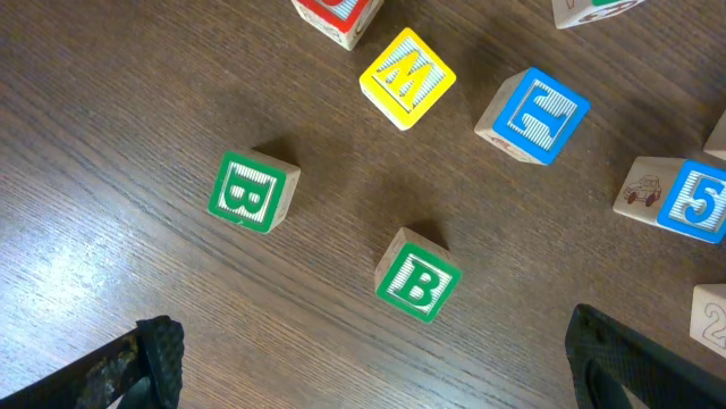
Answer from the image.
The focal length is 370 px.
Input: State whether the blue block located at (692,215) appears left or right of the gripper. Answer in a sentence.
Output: In this image, the blue block located at (692,215) sits on the gripper's right.
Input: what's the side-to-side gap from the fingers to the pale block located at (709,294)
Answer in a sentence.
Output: Laterally, the pale block located at (709,294) lies away from the gripper tips by 17.6 centimeters to the right.
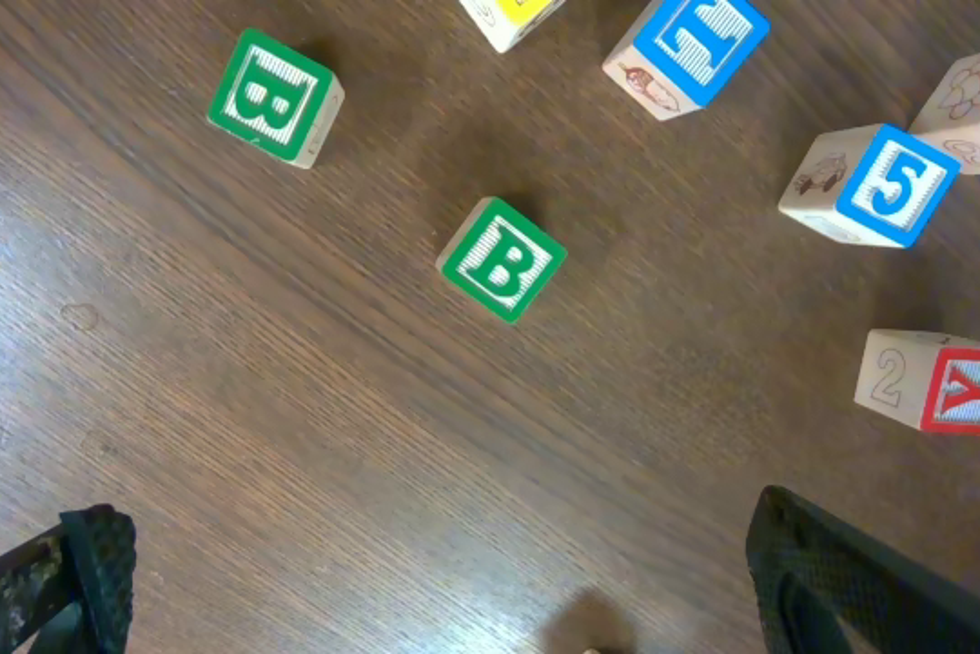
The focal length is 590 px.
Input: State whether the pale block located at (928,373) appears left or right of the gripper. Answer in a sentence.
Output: In this image, the pale block located at (928,373) sits on the gripper's right.
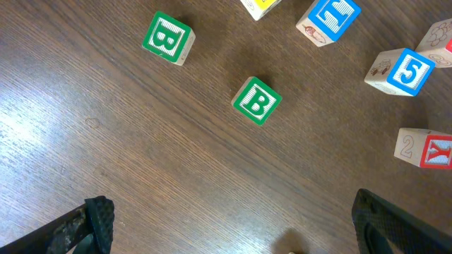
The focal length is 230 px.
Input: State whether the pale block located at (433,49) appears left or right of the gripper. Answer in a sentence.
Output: In this image, the pale block located at (433,49) sits on the gripper's right.
